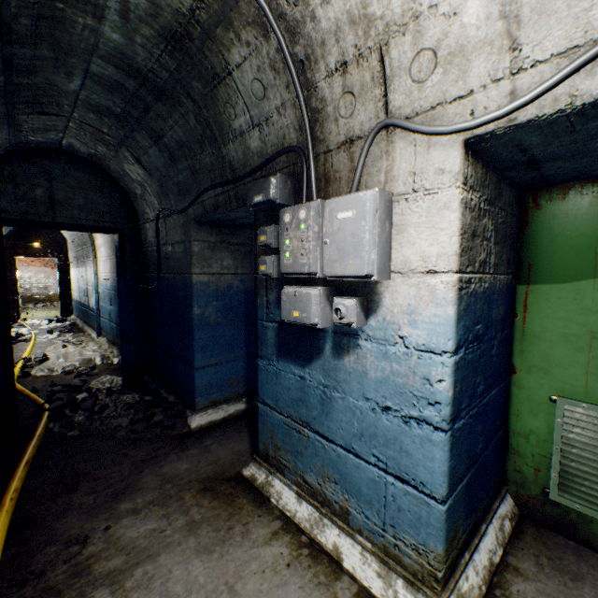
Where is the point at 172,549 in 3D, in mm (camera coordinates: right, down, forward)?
(-735, 1457, 1736)

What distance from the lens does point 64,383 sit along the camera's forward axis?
4.35 metres

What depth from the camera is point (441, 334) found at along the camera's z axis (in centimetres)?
126

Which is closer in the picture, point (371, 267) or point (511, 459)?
point (371, 267)

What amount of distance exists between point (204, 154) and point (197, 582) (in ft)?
9.36

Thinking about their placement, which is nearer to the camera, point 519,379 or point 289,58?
point 289,58

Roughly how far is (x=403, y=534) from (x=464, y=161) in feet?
5.64

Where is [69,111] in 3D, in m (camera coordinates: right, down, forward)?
(-2.11, -1.72, 2.75)

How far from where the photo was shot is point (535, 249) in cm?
183

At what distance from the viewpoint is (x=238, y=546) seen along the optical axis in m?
1.76

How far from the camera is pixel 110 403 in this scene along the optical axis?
3297 millimetres

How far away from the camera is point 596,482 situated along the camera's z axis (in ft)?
5.54

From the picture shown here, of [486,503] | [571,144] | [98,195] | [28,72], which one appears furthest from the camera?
[98,195]

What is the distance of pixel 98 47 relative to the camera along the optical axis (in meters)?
1.96

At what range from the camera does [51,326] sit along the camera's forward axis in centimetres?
890

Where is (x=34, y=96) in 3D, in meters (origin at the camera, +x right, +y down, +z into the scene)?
(-2.15, -1.64, 2.43)

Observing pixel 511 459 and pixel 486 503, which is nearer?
pixel 486 503

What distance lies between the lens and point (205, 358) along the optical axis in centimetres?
318

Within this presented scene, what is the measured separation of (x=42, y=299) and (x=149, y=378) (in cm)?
1409

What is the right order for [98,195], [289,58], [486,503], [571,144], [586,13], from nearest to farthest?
[586,13] < [571,144] < [289,58] < [486,503] < [98,195]

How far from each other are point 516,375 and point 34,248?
529 inches

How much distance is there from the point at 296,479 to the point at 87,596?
119 centimetres

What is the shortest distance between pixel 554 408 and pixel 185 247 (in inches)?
129
